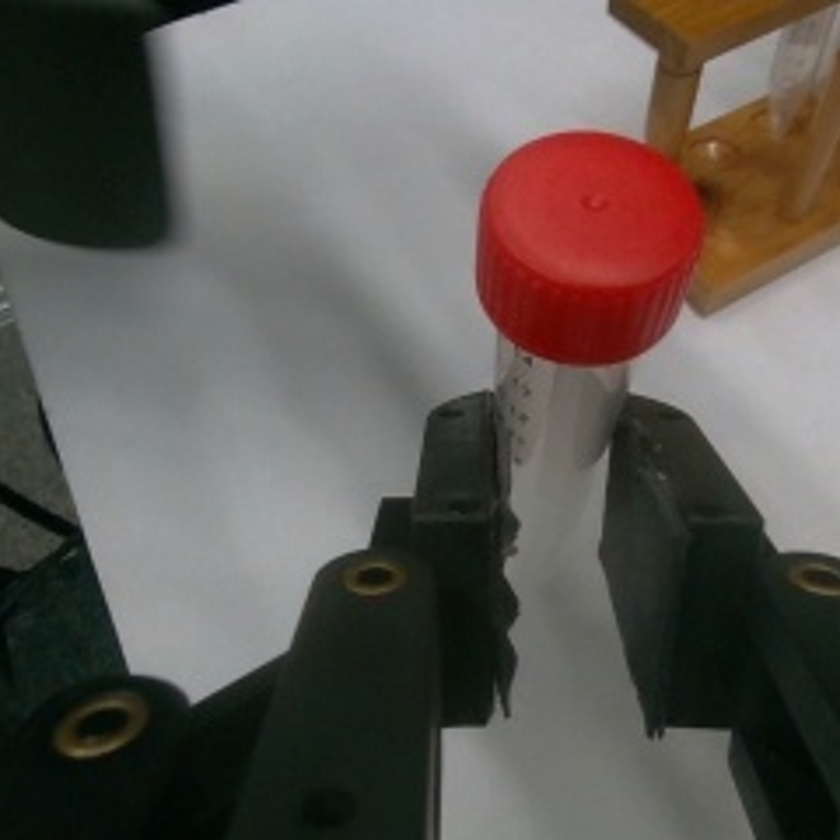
Input: How far into the scene is the red cap, counting from the camera (inches)?
Output: 2.2 in
Input: the red cap how wide
I need it in inches.
Output: 0.6 in
